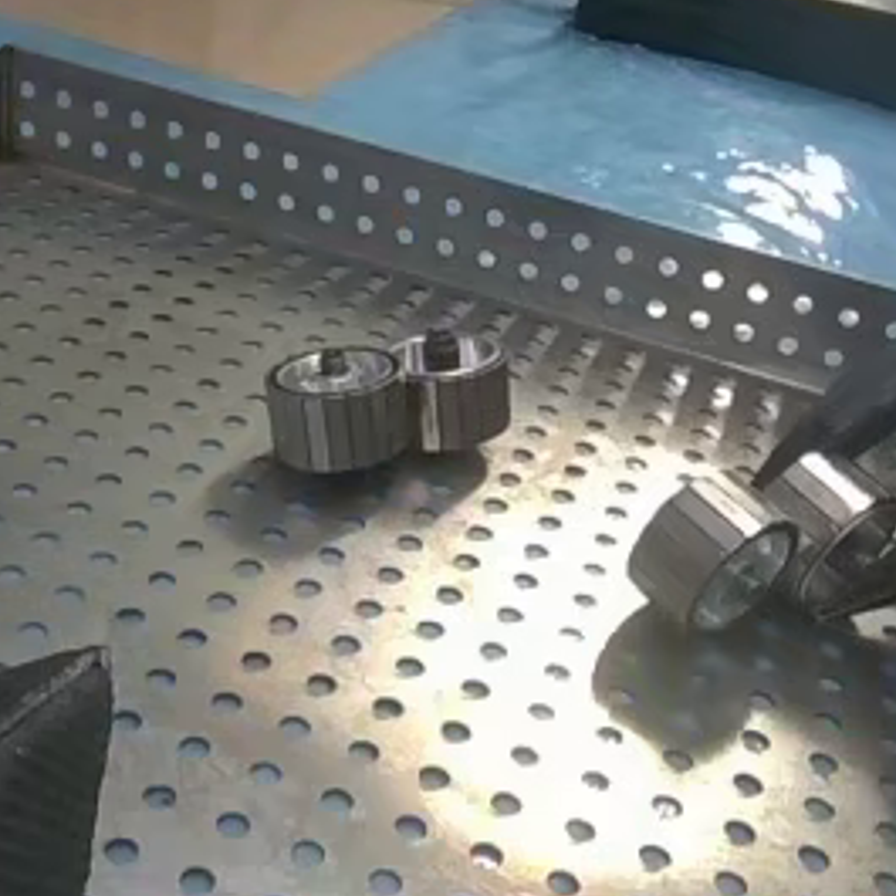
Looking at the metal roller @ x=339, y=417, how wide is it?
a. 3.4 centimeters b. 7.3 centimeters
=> a.
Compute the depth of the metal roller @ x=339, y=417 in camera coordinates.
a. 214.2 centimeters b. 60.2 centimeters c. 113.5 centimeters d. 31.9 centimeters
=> d.
